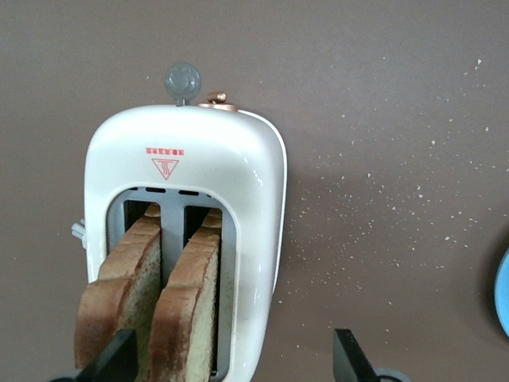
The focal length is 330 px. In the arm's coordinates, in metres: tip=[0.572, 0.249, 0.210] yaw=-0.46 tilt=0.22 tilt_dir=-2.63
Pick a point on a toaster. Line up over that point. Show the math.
Toaster: at (187, 158)
Where the gripper would land: (252, 280)
Gap right in the image ≈ -0.039 m
Gap up in the image ≈ 0.081 m
Image right, in the arm's axes = (cos(yaw), sin(yaw)) = (cos(-0.46), sin(-0.46)) = (0.896, -0.444)
Image up, in the arm's axes = (-sin(yaw), cos(yaw)) = (0.444, 0.896)
Move = gap right × image right + gap up × image up = -0.039 × (0.896, -0.444) + 0.081 × (0.444, 0.896) = (0.001, 0.090) m
Target = tip + move = (0.572, 0.249) + (0.001, 0.090) = (0.573, 0.339) m
Length of the move = √(0.001² + 0.090²) = 0.090 m
Lined up before the move (within 0.02 m)? 0.090 ≥ 0.02, so no
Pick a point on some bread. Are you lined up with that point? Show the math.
Bread: at (182, 327)
Where the gripper would land: (252, 280)
Gap right in the image ≈ -0.025 m
Gap up in the image ≈ 0.009 m (measured in the arm's xy plane; from this camera angle, the point appears below the landing spot)
Image right, in the arm's axes = (cos(yaw), sin(yaw)) = (cos(-0.46), sin(-0.46)) = (0.896, -0.444)
Image up, in the arm's axes = (-sin(yaw), cos(yaw)) = (0.444, 0.896)
Move = gap right × image right + gap up × image up = -0.025 × (0.896, -0.444) + 0.009 × (0.444, 0.896) = (-0.018, 0.019) m
Target = tip + move = (0.572, 0.249) + (-0.018, 0.019) = (0.554, 0.268) m
Length of the move = √((-0.018)² + 0.019²) = 0.026 m
Lined up (within 0.02 m)? 0.026 ≥ 0.02, so no
